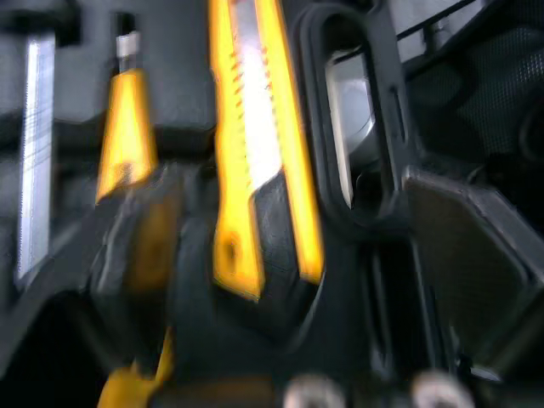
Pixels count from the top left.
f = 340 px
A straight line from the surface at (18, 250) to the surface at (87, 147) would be 4 centimetres long.
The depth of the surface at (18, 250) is 9 centimetres.
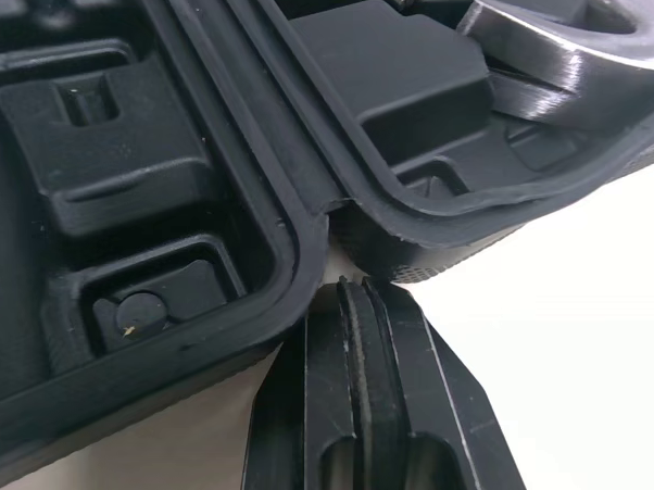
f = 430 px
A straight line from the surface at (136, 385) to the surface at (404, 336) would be 4 centimetres long.
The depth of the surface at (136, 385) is 6 centimetres.
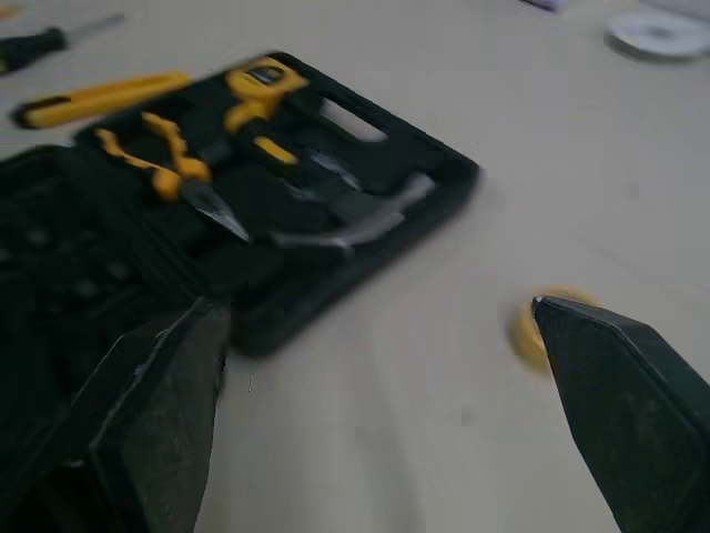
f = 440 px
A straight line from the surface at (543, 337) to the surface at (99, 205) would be 26 centimetres long.
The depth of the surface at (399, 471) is 19 centimetres.
